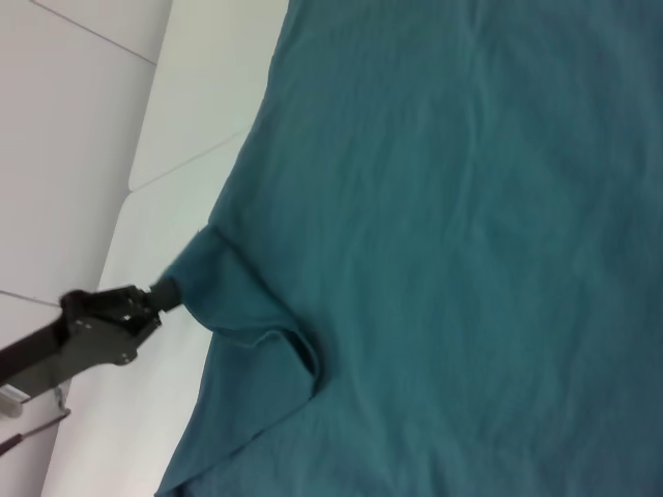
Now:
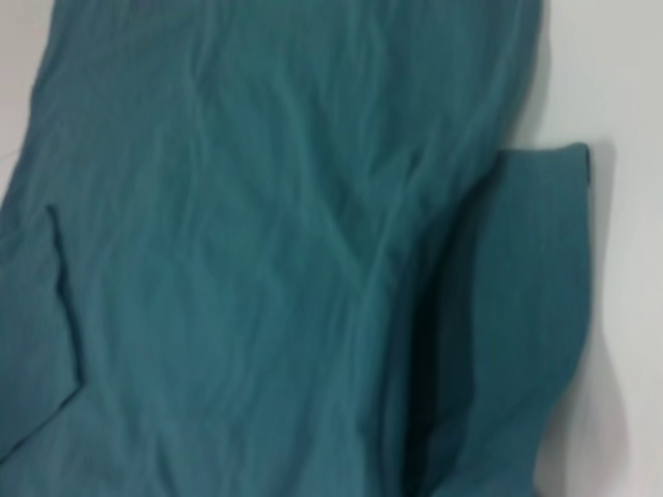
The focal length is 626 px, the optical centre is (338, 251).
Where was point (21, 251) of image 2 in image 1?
[261, 227]
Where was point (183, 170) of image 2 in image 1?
[457, 138]
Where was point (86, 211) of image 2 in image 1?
[333, 187]
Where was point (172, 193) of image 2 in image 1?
[442, 165]
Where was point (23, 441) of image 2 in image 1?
[263, 432]
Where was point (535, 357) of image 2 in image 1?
out of view
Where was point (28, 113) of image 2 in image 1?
[267, 85]
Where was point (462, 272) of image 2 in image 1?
out of view
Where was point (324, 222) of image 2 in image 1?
out of view
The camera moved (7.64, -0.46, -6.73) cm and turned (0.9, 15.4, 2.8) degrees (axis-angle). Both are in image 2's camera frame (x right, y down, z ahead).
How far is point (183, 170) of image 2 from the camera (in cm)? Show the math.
Same point in image 1: (457, 138)
Lens distortion: small
Without the rotation = (457, 138) rotated by (-0.9, -15.4, -2.8) degrees = (282, 148)
Disparity in x = 282 − 183 = 99 px
Pixels from centre = 282 − 338 = -56 px
Depth = (focal length × move right − pixels from centre × move ahead) / disparity = (626 × 7.64 − (-56) × (-6.73)) / 99 = (4782.64 − 376.88) / 99 = 4405.76 / 99 = 44.5 cm
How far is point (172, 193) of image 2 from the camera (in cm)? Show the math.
Same point in image 1: (442, 165)
Lens distortion: small
Without the rotation = (442, 165) rotated by (-0.9, -15.4, -2.8) degrees = (269, 175)
Disparity in x = 269 − 172 = 97 px
Pixels from centre = 269 − 338 = -69 px
Depth = (focal length × move right − pixels from centre × move ahead) / disparity = (626 × 7.64 − (-69) × (-6.73)) / 97 = (4782.64 − 464.37) / 97 = 4318.27 / 97 = 44.5 cm
